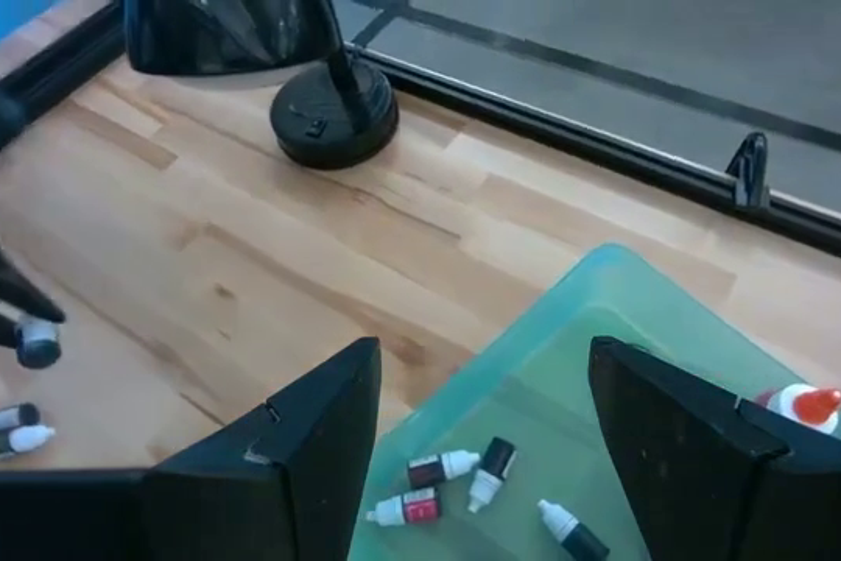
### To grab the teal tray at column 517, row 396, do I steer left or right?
right

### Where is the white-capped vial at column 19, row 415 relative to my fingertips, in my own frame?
33.6 centimeters to the left, then 17.6 centimeters down, then 22.3 centimeters forward

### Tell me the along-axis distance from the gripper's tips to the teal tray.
22.0 centimeters

